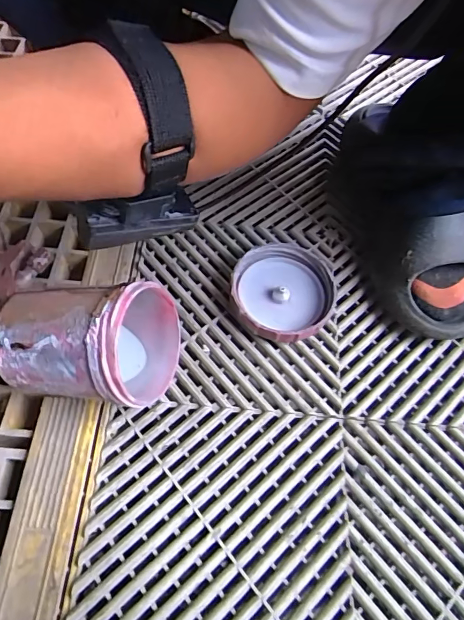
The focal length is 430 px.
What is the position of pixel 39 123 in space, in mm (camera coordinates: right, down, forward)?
(-73, -71, 160)

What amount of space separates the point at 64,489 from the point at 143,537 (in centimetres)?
7.1

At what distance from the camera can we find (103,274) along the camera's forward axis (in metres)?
0.431

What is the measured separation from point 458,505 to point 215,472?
0.191 m

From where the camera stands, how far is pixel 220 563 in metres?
0.320

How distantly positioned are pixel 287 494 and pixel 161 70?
0.303 meters

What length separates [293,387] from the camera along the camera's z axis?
0.380 meters

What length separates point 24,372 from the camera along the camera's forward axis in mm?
313

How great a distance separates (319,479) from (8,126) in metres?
0.318

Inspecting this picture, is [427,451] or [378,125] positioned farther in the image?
[378,125]

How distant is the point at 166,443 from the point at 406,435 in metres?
0.199

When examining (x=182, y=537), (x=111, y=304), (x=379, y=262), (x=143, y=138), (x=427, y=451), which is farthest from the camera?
(x=379, y=262)

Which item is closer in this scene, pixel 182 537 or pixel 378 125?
pixel 182 537

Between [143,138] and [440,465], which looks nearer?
[143,138]

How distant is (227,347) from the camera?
392mm

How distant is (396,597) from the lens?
313mm

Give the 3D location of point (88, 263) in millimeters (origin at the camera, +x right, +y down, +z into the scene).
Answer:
(-149, -48, 442)

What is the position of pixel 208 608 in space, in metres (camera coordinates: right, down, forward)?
(-0.016, 0.206, 0.307)

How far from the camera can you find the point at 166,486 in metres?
0.337

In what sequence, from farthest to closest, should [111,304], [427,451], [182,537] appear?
[427,451] > [182,537] > [111,304]

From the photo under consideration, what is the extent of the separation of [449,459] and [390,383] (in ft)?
0.239

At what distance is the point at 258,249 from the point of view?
41.5cm

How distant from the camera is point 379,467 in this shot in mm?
354
